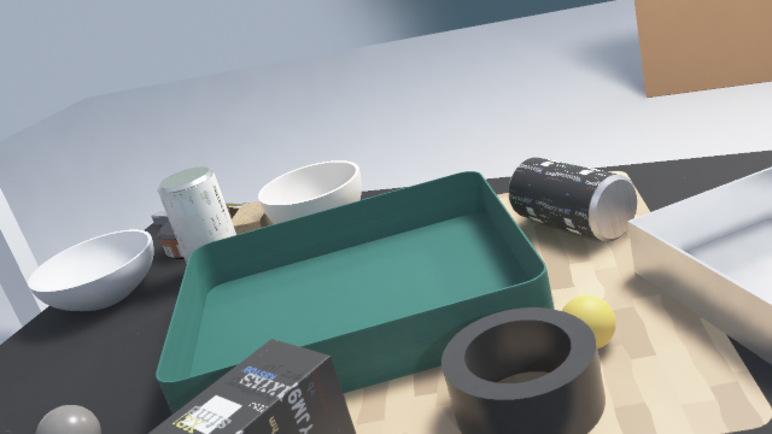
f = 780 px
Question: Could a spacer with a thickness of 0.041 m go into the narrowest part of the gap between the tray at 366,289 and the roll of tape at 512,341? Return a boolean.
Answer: false

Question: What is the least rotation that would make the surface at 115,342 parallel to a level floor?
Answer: 0°

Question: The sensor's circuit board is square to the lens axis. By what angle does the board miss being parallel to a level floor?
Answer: 67°

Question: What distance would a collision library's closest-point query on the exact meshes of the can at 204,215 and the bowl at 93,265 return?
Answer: 0.035 m

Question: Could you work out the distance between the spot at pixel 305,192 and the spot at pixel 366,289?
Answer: 0.247 m

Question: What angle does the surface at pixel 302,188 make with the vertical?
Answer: 17°

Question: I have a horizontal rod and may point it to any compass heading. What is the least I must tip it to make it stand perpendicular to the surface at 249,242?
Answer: 0°

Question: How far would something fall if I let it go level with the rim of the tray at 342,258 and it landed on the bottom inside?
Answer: 0.052 m

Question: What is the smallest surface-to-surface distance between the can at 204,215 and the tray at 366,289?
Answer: 0.014 m

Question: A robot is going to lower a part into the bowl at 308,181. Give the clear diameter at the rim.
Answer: 0.118 m

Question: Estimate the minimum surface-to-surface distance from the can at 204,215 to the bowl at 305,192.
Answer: 0.039 m

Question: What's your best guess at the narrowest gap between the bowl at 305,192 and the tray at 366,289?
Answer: 0.012 m

